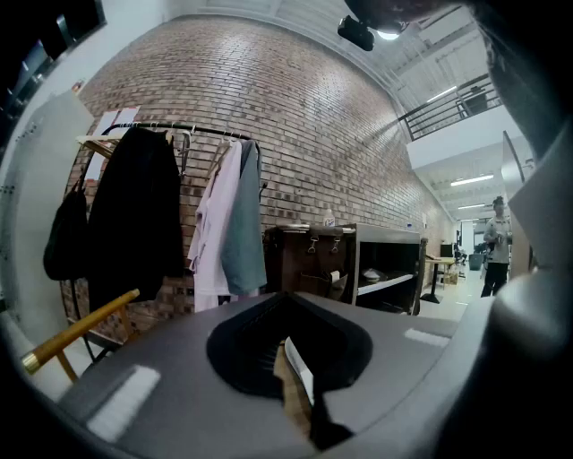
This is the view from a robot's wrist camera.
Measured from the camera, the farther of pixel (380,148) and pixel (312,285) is pixel (380,148).
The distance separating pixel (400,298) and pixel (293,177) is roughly 146.0 centimetres.
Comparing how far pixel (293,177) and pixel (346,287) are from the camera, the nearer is pixel (346,287).
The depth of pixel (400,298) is 95.6 centimetres.
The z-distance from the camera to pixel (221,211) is 35.5 centimetres.
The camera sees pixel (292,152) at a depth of 97.3 centimetres.
